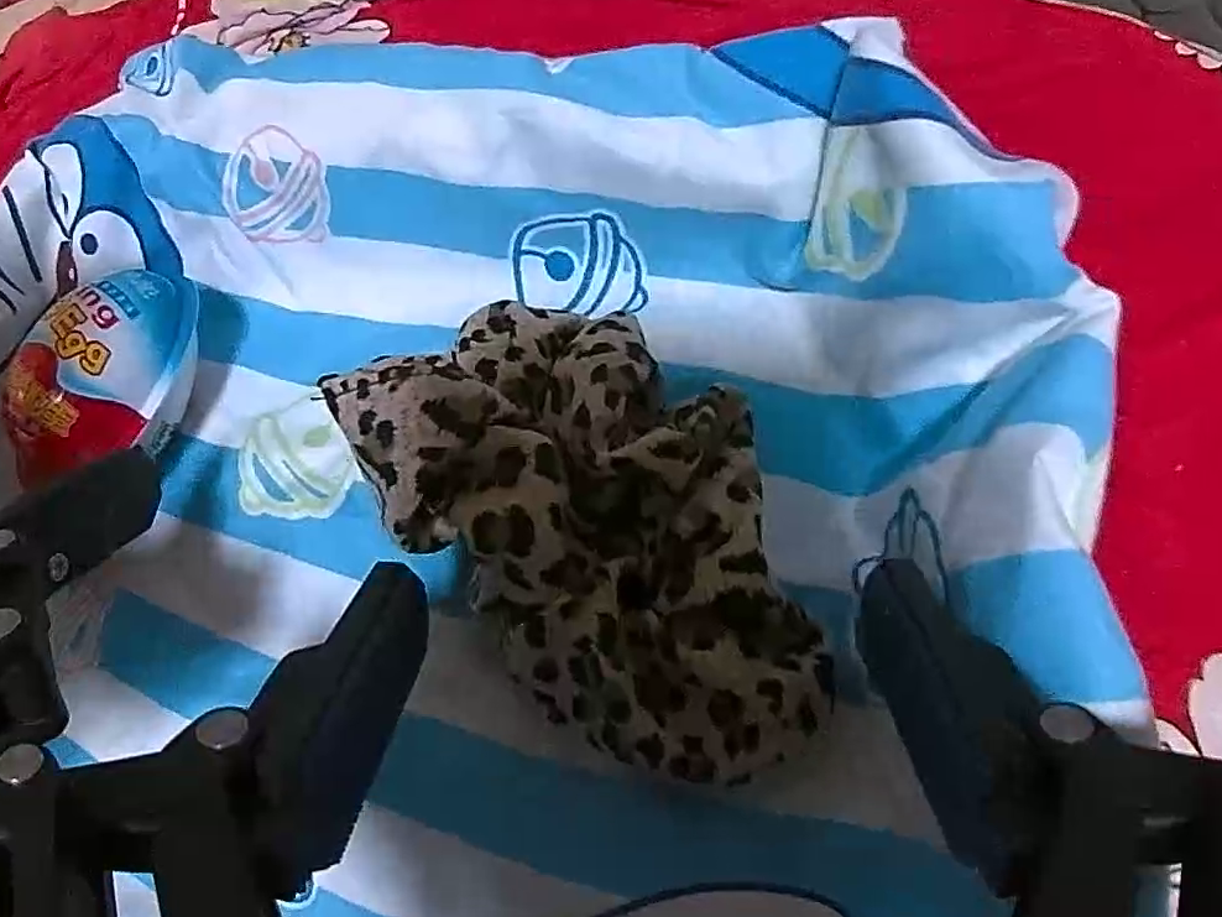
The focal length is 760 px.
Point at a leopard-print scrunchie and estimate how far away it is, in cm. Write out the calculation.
Location: (594, 509)
Endpoints: (474, 606), (763, 480)
Size in the image = √((763 − 474)² + (606 − 480)²) = 315 px
True size ≈ 5.6 cm
Distance = focal length × true size ÷ size in the image = 760 × 5.6 ÷ 315 = 13.5 cm
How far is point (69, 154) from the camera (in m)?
0.18
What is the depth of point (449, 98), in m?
0.17
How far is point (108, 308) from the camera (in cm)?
15.0
